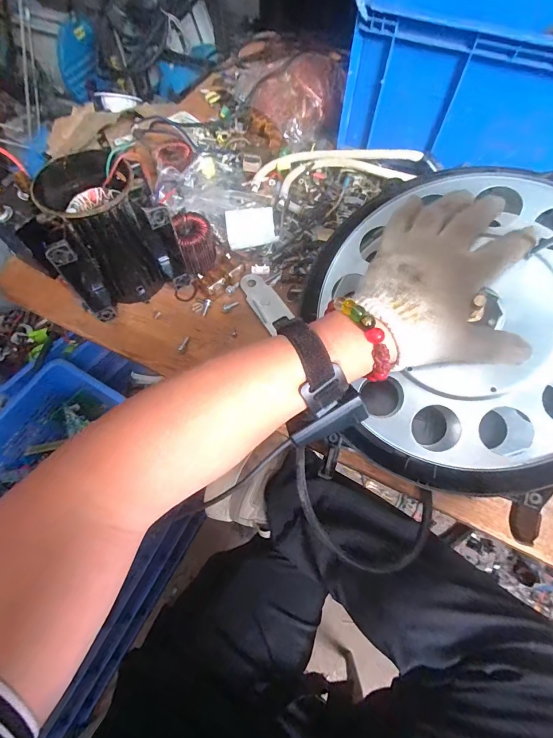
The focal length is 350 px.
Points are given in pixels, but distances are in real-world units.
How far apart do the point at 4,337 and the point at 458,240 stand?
3.779ft

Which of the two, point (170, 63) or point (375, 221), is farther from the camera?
point (170, 63)

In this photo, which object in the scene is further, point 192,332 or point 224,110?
point 224,110

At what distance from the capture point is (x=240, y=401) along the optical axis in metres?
0.244

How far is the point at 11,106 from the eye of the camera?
124.5cm

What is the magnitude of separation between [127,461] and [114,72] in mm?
1540

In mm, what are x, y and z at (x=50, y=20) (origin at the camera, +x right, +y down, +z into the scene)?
(-832, -1285, 1297)

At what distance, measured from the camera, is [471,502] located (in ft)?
1.176

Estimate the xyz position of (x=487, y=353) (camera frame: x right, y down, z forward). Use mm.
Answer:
(170, -13, 284)

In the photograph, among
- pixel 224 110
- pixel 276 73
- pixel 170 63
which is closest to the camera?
pixel 276 73

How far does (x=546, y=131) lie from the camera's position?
0.433 metres

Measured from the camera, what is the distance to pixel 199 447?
232 mm

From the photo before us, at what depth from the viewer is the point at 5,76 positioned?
127.1 centimetres

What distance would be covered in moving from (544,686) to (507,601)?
0.071m

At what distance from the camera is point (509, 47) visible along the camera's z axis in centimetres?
39.4

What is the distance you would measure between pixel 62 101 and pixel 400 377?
191.8cm

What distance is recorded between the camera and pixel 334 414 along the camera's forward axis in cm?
29.6

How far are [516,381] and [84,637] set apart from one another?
0.346 meters

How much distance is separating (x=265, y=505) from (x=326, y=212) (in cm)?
42.6

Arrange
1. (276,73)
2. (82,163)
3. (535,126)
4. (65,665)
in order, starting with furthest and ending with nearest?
1. (276,73)
2. (535,126)
3. (82,163)
4. (65,665)

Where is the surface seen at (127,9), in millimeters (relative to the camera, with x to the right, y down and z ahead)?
(-512, -1230, 1204)

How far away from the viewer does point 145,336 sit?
17.39 inches

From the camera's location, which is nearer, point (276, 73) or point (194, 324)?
point (194, 324)
